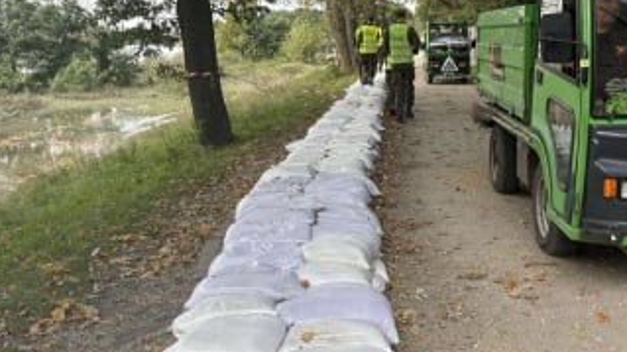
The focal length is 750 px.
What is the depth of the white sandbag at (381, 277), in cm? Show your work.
Opposite edges: (376, 259), (383, 292)
Physical size: about 23.2 cm
Size in the image = sqrt((383 - 376)^2 + (292 - 259)^2) = 34 px
Distance = focal length * physical size / size in the image = 750 * 23.2 / 34 = 511.8 cm
